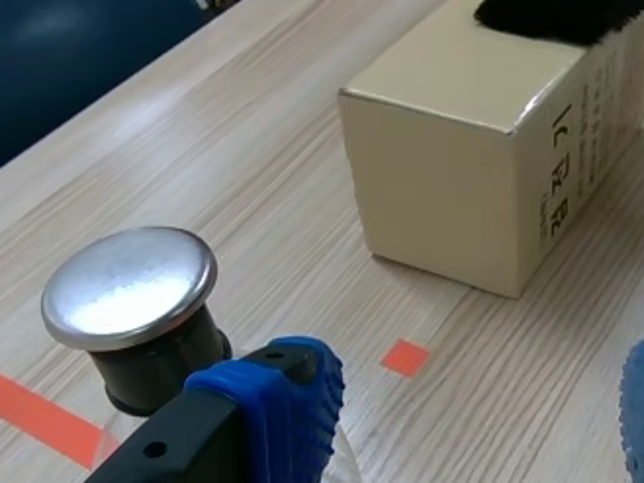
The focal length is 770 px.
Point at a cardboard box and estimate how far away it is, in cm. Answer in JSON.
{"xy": [482, 131], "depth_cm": 34.0}
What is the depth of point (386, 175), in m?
0.392
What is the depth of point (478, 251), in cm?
39.4
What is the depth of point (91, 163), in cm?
56.5
